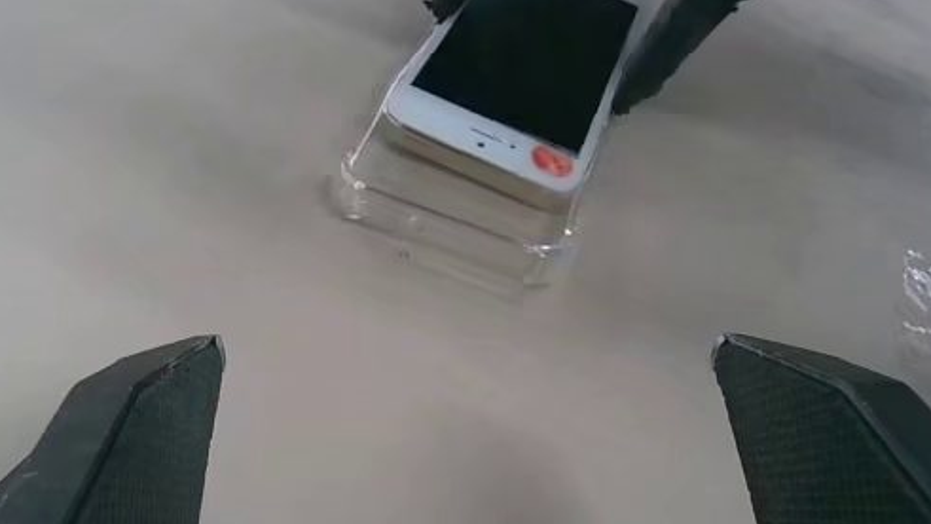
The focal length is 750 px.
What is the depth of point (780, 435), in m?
0.084
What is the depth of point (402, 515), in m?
0.128
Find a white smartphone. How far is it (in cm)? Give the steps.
Location: (505, 97)
Edge pixels: (439, 26), (609, 105)
Size in pixels = √((609 − 439)² + (105 − 26)²) = 187 px
True size ≈ 5.3 cm
Distance from the camera = focal length × true size / size in pixels = 750 × 5.3 / 187 = 21.3 cm
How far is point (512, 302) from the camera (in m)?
0.171
